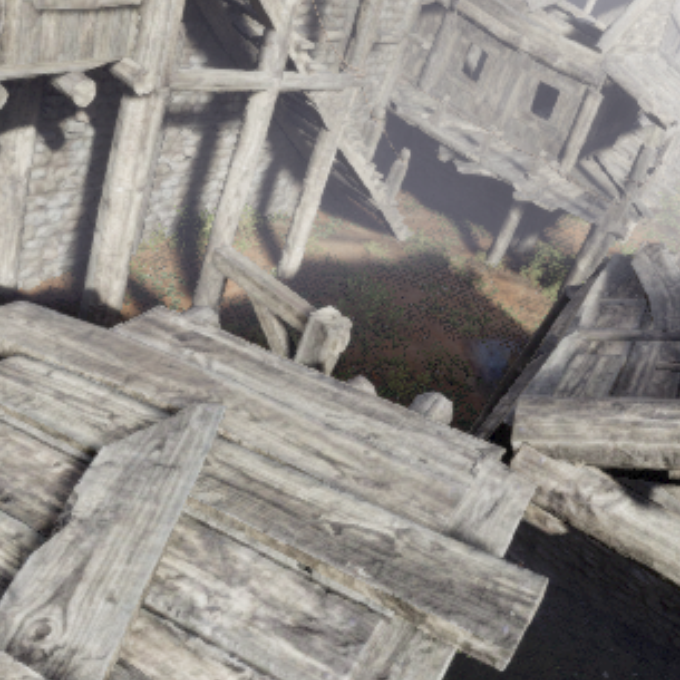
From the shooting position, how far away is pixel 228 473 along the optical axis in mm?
3756

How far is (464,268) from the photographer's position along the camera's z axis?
1803 cm

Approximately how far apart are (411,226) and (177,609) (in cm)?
1799

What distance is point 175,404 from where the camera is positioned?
4265 mm

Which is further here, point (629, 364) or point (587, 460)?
point (629, 364)

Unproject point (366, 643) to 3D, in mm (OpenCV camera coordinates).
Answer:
(132, 1292, 3052)

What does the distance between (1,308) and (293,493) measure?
2615 mm

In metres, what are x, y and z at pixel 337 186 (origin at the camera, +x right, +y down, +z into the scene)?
(0.06, -4.15, 19.45)

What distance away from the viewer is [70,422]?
3989mm

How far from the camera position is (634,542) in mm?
4189

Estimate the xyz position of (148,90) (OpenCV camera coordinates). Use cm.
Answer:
(-237, -318, 951)

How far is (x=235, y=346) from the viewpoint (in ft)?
16.4

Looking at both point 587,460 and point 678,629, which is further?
point 678,629

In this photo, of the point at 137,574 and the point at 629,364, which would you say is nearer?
the point at 137,574

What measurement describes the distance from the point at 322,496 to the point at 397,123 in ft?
64.2

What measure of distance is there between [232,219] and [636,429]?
9716 mm

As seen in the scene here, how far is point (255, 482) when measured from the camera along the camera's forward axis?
372 centimetres

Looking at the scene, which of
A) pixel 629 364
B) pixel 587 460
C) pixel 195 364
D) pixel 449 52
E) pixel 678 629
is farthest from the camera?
pixel 449 52

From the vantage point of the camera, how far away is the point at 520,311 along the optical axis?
673 inches

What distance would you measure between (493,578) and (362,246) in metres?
15.1

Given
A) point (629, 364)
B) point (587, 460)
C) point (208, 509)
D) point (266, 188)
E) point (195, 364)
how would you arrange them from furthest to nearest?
point (266, 188)
point (629, 364)
point (195, 364)
point (587, 460)
point (208, 509)

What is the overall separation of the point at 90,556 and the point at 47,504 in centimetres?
50

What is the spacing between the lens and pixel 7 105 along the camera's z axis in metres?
11.1
